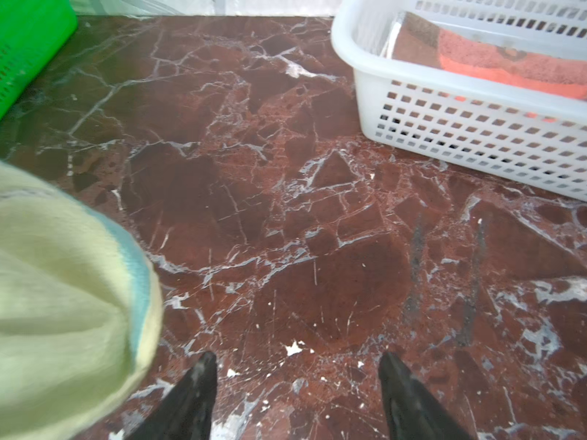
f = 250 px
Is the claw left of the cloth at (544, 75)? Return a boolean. true
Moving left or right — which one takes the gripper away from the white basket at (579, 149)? left
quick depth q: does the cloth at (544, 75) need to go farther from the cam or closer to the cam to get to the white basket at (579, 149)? closer
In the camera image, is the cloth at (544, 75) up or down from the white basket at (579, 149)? up
